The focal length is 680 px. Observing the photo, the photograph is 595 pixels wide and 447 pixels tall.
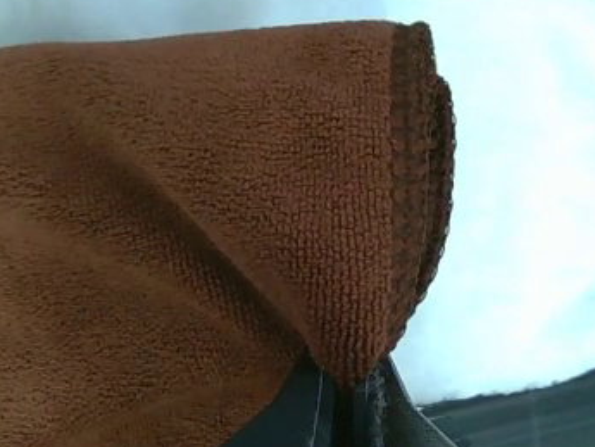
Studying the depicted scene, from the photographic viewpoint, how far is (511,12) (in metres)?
0.245

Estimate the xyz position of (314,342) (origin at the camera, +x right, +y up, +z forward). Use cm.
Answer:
(0.3, -2.1, 12.0)

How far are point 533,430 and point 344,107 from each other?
240 millimetres

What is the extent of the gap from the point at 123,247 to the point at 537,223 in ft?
0.549

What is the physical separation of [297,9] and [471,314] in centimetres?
13.0

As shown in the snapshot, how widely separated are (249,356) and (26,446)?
55 mm

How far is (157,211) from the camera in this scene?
145 millimetres

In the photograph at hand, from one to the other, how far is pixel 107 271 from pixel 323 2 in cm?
12.7

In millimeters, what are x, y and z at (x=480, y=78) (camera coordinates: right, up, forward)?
(67, 53, 245)

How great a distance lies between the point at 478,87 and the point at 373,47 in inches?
4.96

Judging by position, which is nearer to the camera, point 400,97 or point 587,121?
point 400,97

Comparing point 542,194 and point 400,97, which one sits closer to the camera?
point 400,97

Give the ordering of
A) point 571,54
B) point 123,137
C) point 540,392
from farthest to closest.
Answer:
point 540,392 → point 571,54 → point 123,137

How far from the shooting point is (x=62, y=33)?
23.4 cm

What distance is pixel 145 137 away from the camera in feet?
0.458

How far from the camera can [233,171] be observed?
0.427ft

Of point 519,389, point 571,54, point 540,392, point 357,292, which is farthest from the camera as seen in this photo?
point 540,392

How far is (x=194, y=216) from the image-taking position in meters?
0.134

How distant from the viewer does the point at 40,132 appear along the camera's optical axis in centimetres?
15.5

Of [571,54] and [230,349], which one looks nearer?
[230,349]

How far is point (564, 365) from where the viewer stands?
0.897 ft

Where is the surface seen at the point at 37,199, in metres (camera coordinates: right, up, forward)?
(-0.057, 0.005, 0.156)

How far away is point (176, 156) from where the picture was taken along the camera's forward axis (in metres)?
0.136
